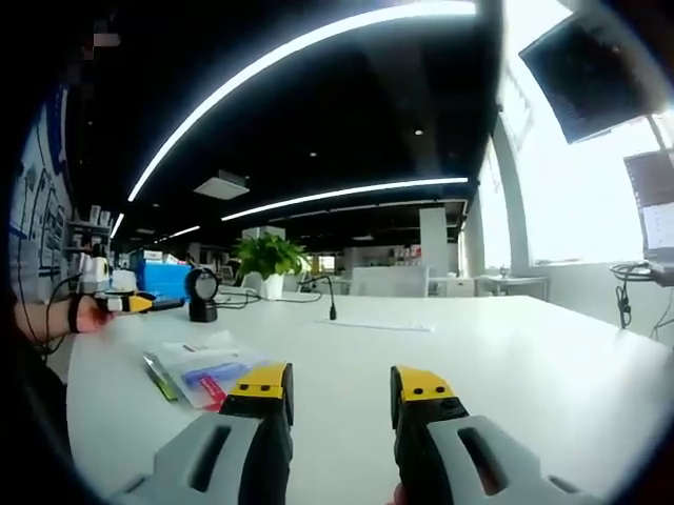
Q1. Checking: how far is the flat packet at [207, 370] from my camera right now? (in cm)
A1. The camera is separated from the flat packet at [207, 370] by 18.5 cm.

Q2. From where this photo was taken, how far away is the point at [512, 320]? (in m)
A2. The z-distance from the camera to the point at [512, 320] is 0.429 m.

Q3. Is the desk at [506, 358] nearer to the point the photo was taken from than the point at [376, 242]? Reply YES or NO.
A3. YES

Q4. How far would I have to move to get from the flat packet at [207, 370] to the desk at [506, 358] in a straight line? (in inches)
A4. The flat packet at [207, 370] and the desk at [506, 358] are 15.2 in apart.

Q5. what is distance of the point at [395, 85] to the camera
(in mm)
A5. From the lens, the point at [395, 85] is about 1795 mm away.

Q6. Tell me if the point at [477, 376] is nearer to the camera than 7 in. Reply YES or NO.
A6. NO

